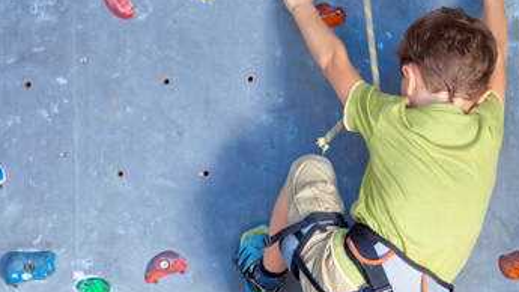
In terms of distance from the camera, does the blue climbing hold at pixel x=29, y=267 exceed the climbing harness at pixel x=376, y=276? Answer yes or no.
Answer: Yes.
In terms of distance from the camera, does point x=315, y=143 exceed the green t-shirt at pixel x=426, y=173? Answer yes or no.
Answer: Yes.
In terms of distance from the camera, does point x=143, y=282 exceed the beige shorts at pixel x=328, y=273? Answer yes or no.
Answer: Yes.
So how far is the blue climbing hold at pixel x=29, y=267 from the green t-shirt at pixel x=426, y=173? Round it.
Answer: ~81 cm
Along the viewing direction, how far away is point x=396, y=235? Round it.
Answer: 168 cm from the camera.
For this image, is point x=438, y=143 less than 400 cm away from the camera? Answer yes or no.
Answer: Yes.
